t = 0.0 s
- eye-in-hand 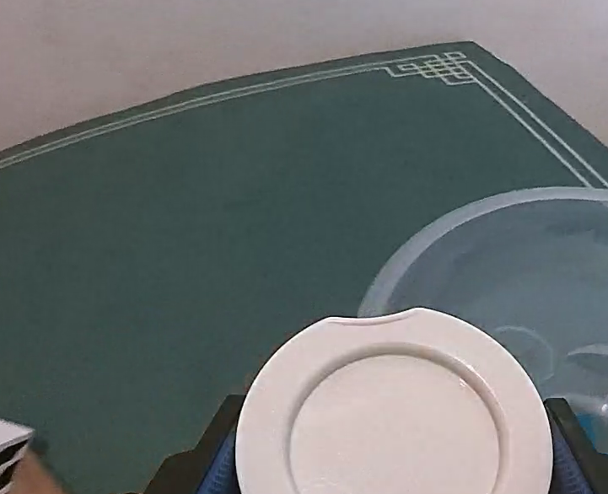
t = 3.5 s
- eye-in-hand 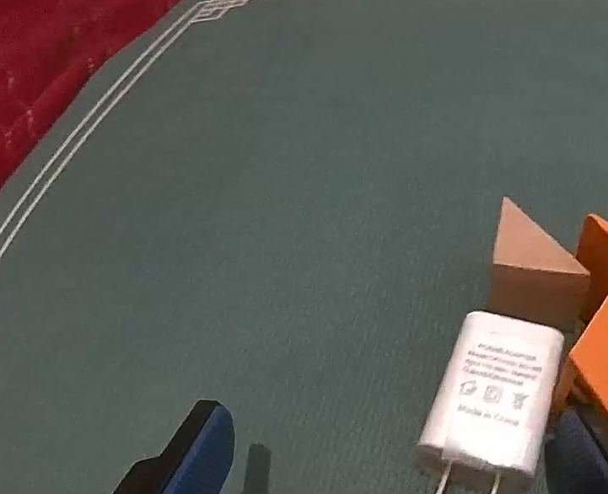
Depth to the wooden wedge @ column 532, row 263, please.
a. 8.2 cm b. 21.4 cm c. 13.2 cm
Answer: c.
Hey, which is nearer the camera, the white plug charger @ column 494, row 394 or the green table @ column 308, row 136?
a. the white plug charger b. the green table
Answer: a.
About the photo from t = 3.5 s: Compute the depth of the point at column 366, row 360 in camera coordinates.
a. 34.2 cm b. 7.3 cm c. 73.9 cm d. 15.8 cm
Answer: d.
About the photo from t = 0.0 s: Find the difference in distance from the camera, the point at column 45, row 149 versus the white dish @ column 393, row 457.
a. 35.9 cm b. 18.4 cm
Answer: a.
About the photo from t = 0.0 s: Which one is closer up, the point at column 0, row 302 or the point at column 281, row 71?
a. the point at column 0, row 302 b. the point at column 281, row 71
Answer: a.
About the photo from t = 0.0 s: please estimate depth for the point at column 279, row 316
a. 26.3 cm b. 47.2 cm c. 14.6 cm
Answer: a.
